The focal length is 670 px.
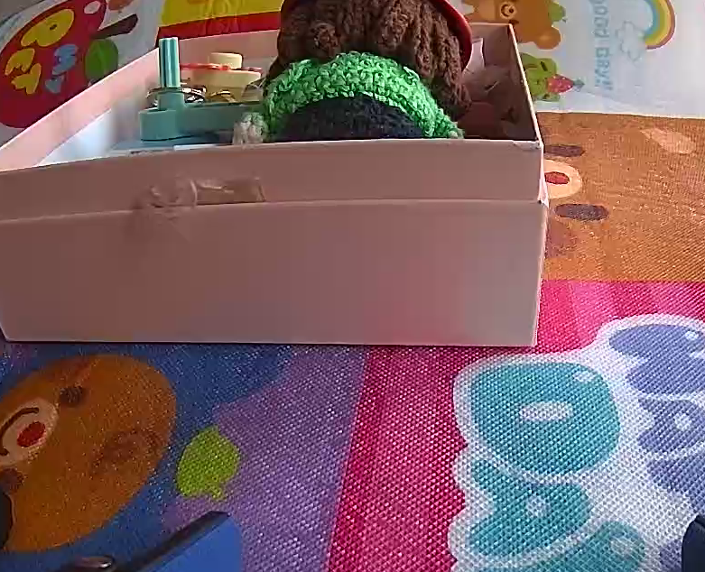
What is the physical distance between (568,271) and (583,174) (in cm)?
9.5

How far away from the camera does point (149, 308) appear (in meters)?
0.221

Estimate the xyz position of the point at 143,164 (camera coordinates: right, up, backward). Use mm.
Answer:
(-64, 37, -195)

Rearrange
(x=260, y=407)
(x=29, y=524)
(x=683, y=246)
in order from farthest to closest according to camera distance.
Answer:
(x=683, y=246) > (x=260, y=407) > (x=29, y=524)

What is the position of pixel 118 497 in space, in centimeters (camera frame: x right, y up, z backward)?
(-6.7, -5.6, -17.3)

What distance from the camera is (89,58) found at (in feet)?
1.581

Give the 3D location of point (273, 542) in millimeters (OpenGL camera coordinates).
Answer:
(-21, -62, -155)

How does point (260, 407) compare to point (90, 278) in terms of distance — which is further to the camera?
point (90, 278)

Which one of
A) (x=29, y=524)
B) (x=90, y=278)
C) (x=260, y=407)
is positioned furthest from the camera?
(x=90, y=278)

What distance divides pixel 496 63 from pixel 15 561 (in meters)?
0.289

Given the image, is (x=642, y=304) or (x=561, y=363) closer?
(x=561, y=363)

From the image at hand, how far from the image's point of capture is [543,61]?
421mm

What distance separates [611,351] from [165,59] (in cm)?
21.7

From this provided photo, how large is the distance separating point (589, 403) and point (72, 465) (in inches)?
6.09

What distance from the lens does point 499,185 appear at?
0.182 meters

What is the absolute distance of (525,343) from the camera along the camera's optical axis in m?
0.206

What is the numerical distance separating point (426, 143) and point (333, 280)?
0.051 meters

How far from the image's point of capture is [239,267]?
207 mm

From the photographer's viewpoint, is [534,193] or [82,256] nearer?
[534,193]

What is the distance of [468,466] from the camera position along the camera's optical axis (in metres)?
0.169

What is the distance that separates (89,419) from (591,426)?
15.4cm

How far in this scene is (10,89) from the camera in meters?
0.493

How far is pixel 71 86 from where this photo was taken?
1.573 ft
